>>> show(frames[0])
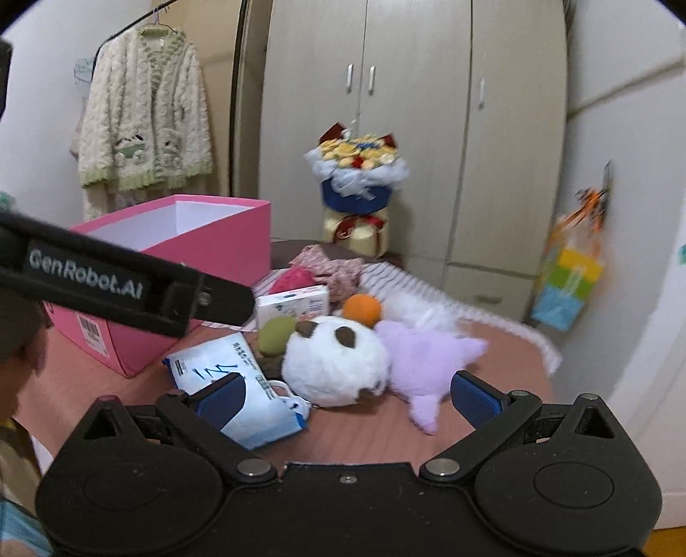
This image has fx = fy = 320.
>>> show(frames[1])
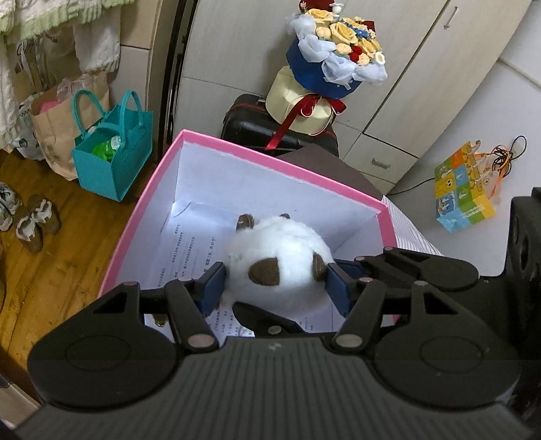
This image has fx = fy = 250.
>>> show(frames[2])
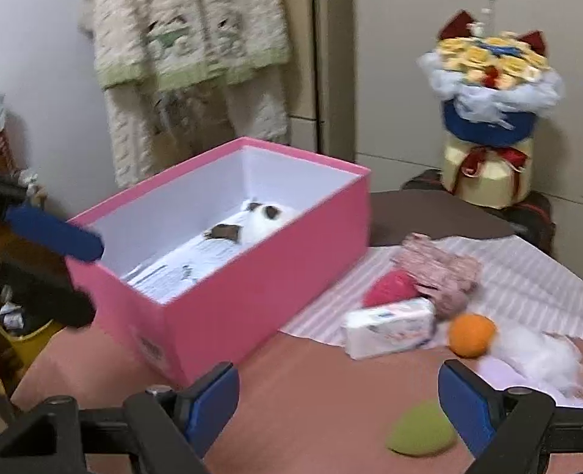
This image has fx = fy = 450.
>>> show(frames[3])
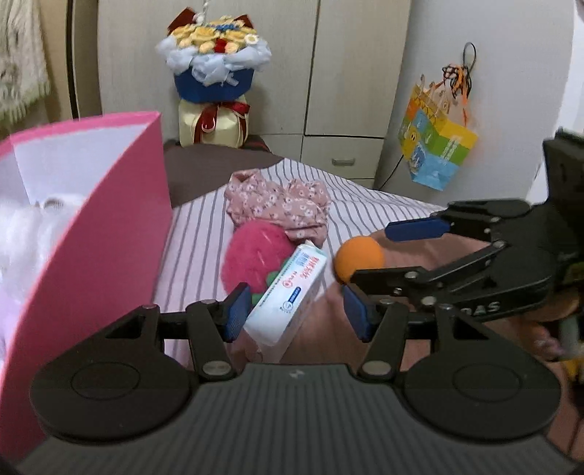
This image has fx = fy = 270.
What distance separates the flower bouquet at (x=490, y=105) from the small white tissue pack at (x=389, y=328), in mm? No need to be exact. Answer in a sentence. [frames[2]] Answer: Between the flower bouquet at (x=490, y=105) and the small white tissue pack at (x=389, y=328), the distance is 521 millimeters.
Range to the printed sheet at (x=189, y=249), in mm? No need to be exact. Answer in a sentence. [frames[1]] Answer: The printed sheet at (x=189, y=249) has a depth from the camera of 246 millimeters.
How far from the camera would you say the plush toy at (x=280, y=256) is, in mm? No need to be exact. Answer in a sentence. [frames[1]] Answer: Measured from the camera, the plush toy at (x=280, y=256) is 142 millimeters away.
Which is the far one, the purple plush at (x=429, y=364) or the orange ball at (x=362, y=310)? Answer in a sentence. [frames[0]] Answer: In terms of distance to the camera, between the purple plush at (x=429, y=364) and the orange ball at (x=362, y=310) the larger belongs to the orange ball.
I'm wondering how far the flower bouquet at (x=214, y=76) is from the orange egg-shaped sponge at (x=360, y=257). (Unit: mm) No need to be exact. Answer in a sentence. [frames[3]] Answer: As the crow flies, the orange egg-shaped sponge at (x=360, y=257) to the flower bouquet at (x=214, y=76) is 495 millimeters.
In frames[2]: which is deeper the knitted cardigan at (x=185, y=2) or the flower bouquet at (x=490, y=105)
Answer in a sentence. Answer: Of the knitted cardigan at (x=185, y=2) and the flower bouquet at (x=490, y=105), the more remote from the camera is the knitted cardigan.
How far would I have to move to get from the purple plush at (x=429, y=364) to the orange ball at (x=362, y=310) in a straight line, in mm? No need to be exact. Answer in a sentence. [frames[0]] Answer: The orange ball at (x=362, y=310) lies at a distance from the purple plush at (x=429, y=364) of about 114 millimeters.
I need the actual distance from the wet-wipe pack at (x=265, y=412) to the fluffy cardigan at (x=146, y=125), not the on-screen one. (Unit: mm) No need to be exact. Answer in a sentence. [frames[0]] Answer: The Euclidean distance from the wet-wipe pack at (x=265, y=412) to the fluffy cardigan at (x=146, y=125) measures 1124 millimeters.
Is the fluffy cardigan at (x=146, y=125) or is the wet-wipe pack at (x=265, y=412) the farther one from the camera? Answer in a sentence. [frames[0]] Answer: When the fluffy cardigan at (x=146, y=125) and the wet-wipe pack at (x=265, y=412) are compared by camera distance, the farther is the fluffy cardigan.
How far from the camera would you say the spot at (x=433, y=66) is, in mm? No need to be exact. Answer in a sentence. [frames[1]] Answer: The camera sees the spot at (x=433, y=66) at a depth of 652 millimeters.
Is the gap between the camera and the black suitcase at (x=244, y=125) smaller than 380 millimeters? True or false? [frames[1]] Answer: false
